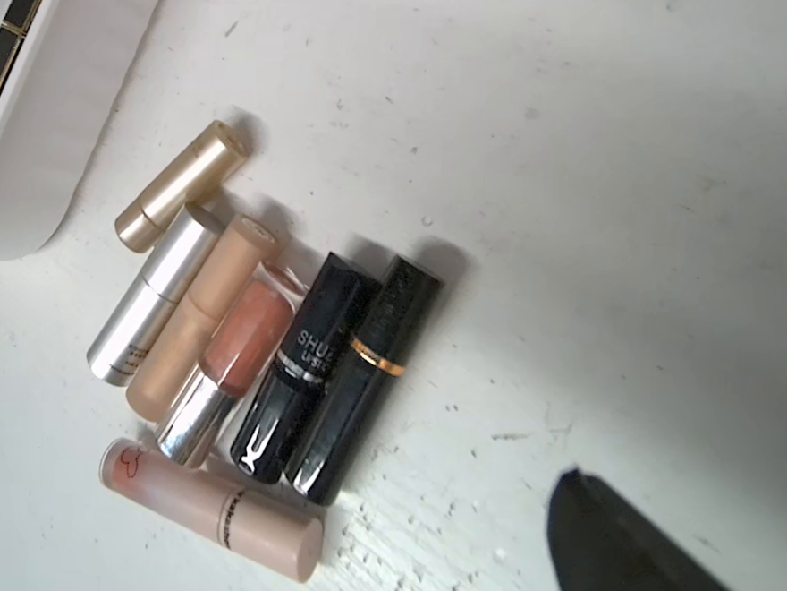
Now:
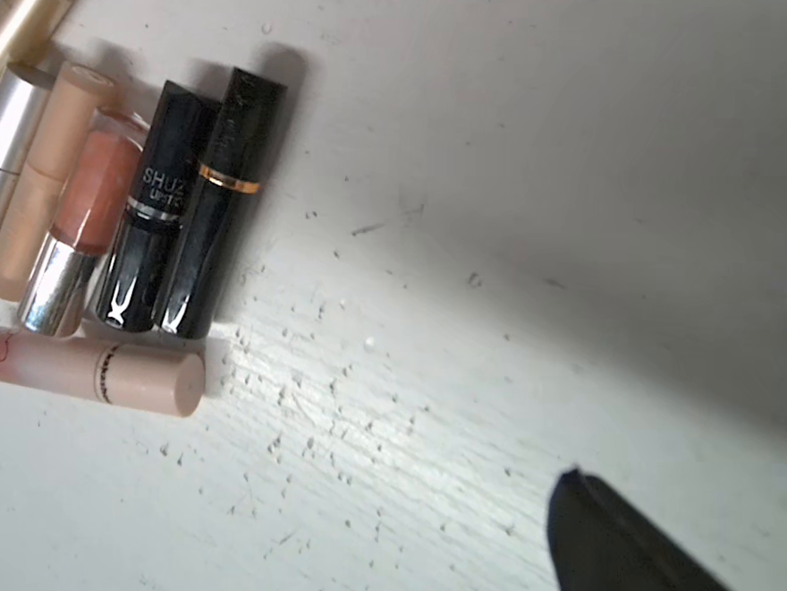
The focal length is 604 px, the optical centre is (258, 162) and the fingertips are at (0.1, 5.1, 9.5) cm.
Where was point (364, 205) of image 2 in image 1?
[507, 412]
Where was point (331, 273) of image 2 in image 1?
[466, 471]
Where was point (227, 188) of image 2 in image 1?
[375, 366]
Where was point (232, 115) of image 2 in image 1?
[391, 301]
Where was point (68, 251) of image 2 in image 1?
[212, 387]
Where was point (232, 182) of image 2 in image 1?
[380, 361]
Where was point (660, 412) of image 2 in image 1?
out of view
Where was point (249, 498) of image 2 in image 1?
out of view
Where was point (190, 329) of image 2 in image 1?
[320, 494]
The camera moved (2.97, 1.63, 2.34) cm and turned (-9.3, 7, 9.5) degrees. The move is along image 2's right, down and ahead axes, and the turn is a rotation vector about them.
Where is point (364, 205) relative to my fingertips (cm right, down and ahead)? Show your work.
Same point in image 1: (507, 412)
Lens distortion: small
Without the rotation = (507, 412) rotated by (9.3, -7, -9.5) degrees = (442, 262)
Disparity in x = 442 - 364 = 78 px
Pixels from centre = 442 - 258 = 184 px
Depth = (focal length * move right - pixels from centre * move ahead) / disparity = (604 * 2.97 - 184 * 2.34) / 78 = (1793.88 - 430.56) / 78 = 1363.32 / 78 = 17.5 cm
Right of the camera = (x - centre x) * depth / focal length = (364 - 258) * 17.5 / 604 = 3.1 cm
Down from the camera = (y - centre y) * depth / focal length = (205 - 162) * 17.5 / 604 = 1.2 cm
Offset = (right, down, depth) - fingertips = (3.1, 1.2, 17.5) - (0.1, 5.1, 9.5) = (3.0, -3.9, 8.0) cm
If I closed now, would that point be between the fingertips? no
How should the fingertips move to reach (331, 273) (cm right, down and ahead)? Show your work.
Same point in image 1: (466, 471)
Lens distortion: small
Without the rotation = (466, 471) rotated by (9.3, -7, -9.5) degrees = (412, 319)
Disparity in x = 412 - 331 = 81 px
Pixels from centre = 412 - 258 = 154 px
Depth = (focal length * move right - pixels from centre * move ahead) / disparity = (604 * 2.97 - 154 * 2.34) / 81 = (1793.88 - 360.36) / 81 = 1433.52 / 81 = 17.7 cm
Right of the camera: about 2.1 cm
Down from the camera: about 3.0 cm
Offset = (right, down, depth) - fingertips = (2.1, 3.0, 17.7) - (0.1, 5.1, 9.5) = (2.0, -2.1, 8.2) cm
If I closed now, would that point be between the fingertips? no
